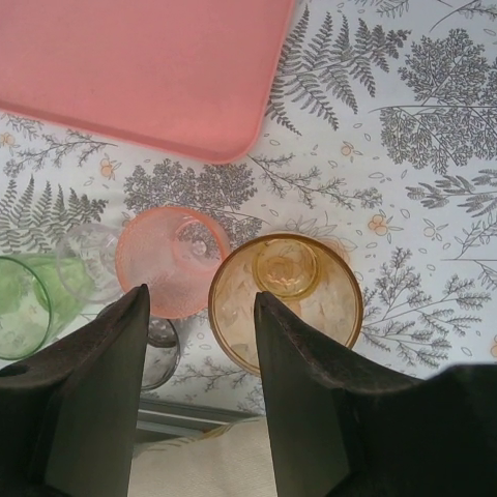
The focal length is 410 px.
> How far should I advance the hand so its fingertips are level with the tray at pixel <166, 75>, in mm? A rough figure will do. Format: JSON
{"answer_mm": 260}
> How far does the tray at pixel <166, 75> sit to either side of the jaws, in mm? A rough figure will do. Format: JSON Count left as positive.
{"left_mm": 34}
